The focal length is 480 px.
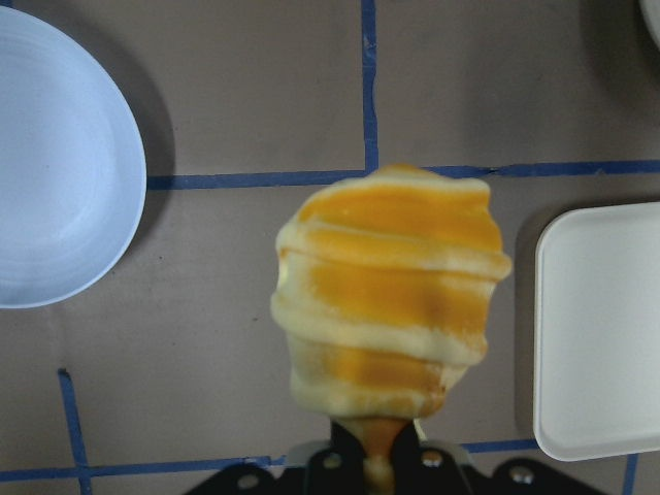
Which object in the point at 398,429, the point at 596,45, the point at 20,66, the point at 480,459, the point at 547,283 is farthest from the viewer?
the point at 480,459

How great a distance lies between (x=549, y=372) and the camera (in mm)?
404

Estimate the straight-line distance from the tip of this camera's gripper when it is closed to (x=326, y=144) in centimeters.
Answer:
23.2

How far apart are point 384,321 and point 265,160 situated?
245 millimetres

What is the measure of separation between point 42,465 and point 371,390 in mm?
398

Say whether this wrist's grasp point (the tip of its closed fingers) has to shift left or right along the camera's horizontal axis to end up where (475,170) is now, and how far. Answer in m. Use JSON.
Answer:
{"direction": "right", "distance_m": 0.095}

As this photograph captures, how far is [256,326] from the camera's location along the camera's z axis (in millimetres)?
379

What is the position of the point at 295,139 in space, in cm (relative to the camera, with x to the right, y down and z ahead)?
(-3.0, -7.6, 34.7)

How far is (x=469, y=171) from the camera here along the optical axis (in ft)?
1.183

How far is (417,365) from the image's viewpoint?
0.427 ft

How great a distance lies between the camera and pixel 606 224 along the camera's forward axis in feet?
1.235

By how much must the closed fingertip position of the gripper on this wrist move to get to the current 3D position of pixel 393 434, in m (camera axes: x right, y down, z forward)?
(0.005, -0.008, -0.030)

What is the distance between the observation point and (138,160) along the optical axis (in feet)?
1.074

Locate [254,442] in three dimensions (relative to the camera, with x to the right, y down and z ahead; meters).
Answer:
(-0.070, 0.168, 0.404)

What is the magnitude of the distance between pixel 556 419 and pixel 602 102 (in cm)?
26.6

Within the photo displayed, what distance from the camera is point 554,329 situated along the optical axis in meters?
0.395

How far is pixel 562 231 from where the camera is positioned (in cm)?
37.5

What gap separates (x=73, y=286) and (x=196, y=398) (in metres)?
0.131

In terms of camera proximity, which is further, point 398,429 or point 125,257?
point 125,257

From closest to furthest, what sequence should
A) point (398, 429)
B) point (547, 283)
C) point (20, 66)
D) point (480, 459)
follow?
point (398, 429), point (20, 66), point (547, 283), point (480, 459)

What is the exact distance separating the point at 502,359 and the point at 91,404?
0.341 meters

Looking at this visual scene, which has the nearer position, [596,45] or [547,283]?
[596,45]

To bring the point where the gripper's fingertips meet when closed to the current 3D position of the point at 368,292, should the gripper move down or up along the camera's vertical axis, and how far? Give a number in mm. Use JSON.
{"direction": "up", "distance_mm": 47}

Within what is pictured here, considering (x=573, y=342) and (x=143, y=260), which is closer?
(x=143, y=260)

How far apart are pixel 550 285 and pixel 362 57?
23.1 cm

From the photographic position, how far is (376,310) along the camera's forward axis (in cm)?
12.8

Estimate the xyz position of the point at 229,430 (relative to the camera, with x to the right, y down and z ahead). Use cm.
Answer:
(-9.0, 15.6, 39.9)
